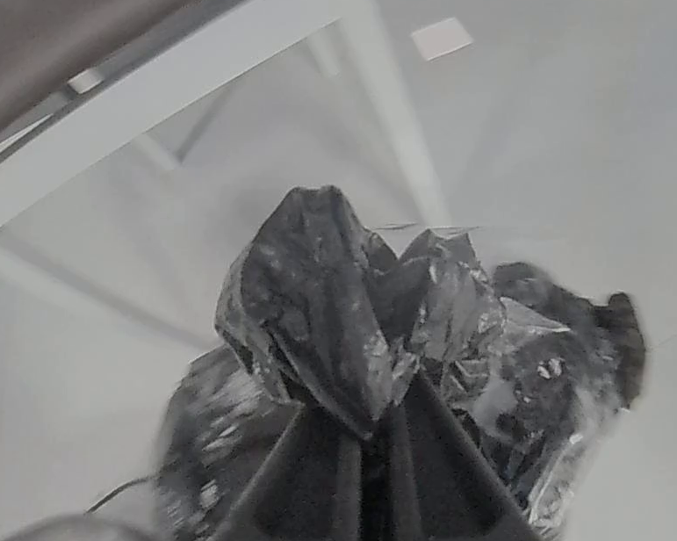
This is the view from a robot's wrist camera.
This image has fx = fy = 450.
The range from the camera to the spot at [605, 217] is 49.2 centimeters.
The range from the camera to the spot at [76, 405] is 65.8 centimeters.
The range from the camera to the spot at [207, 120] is 79.3 centimeters.
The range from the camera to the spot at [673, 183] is 47.0 centimeters.
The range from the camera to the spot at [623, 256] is 47.1 centimeters.
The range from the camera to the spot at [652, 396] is 42.1 centimeters.
